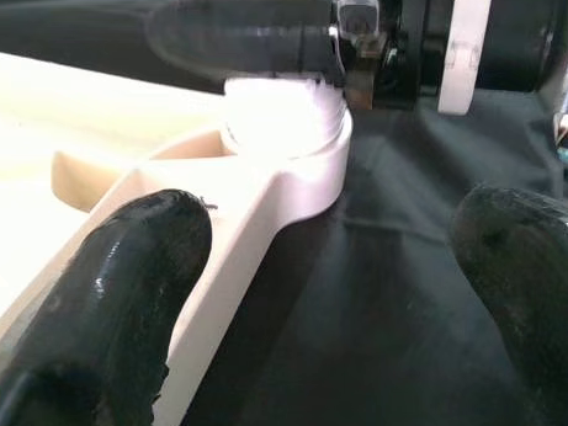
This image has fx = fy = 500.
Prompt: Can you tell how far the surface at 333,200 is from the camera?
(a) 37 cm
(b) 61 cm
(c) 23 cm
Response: (c)

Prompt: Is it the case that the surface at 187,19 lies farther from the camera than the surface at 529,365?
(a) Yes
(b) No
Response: (a)

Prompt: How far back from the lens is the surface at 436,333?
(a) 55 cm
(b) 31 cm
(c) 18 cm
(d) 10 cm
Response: (c)

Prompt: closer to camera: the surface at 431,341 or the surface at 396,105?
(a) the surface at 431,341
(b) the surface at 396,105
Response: (b)

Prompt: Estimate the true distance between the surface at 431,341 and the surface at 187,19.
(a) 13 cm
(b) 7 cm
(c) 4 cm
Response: (a)

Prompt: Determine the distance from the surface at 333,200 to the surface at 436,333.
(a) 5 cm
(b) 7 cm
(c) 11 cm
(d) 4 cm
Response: (b)

